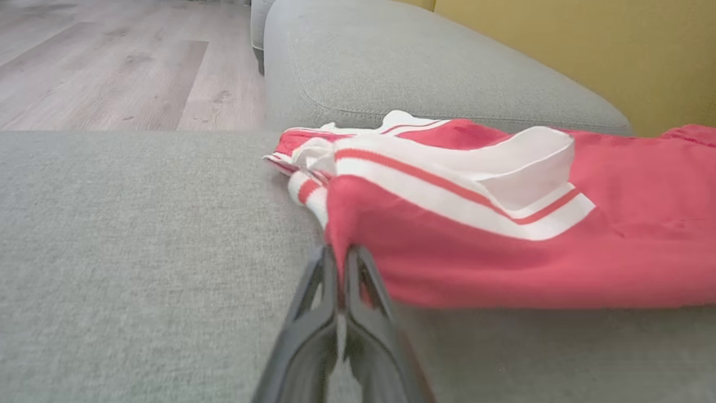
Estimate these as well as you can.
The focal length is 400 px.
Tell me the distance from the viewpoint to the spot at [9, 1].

The spot at [9, 1] sits 94.5 inches from the camera.

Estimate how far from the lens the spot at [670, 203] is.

The scene depth at the spot at [670, 203] is 10.9 inches.

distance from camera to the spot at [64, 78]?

Judging by eye, the spot at [64, 78] is 54.8 inches from the camera.

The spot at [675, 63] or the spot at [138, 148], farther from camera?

Of the spot at [675, 63] and the spot at [138, 148], the one with the larger depth is the spot at [675, 63].

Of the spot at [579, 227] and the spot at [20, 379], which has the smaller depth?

Between the spot at [579, 227] and the spot at [20, 379], the one that comes first in depth is the spot at [20, 379].

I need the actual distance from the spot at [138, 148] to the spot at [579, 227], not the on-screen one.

A string stretched from the spot at [138, 148] to the spot at [579, 227] would measure 11.0 inches.

